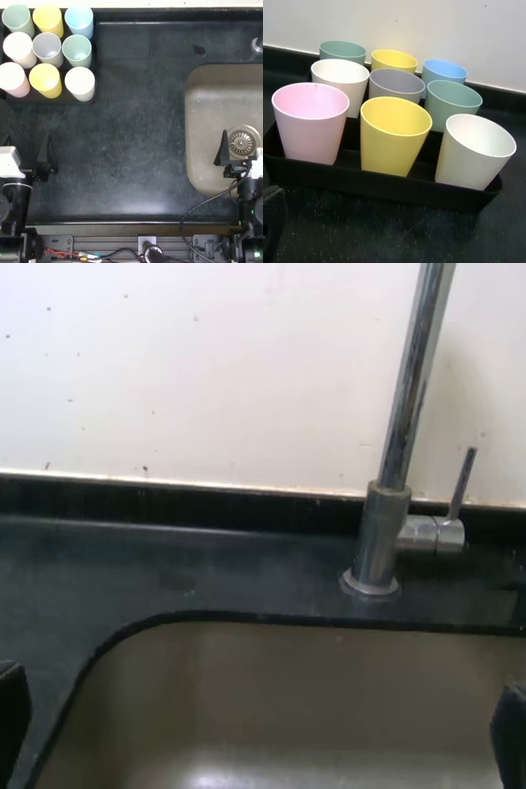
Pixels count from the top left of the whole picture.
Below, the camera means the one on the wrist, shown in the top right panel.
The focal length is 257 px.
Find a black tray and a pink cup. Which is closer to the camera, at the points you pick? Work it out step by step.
Black tray: at (376, 182), depth ≈ 27.2 cm
Pink cup: at (310, 121), depth ≈ 23.8 cm
Comparison: 23.8 < 27.2
Closer to the camera: pink cup
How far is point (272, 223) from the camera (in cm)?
8.8
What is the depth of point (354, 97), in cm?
33.7
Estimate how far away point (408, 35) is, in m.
0.470
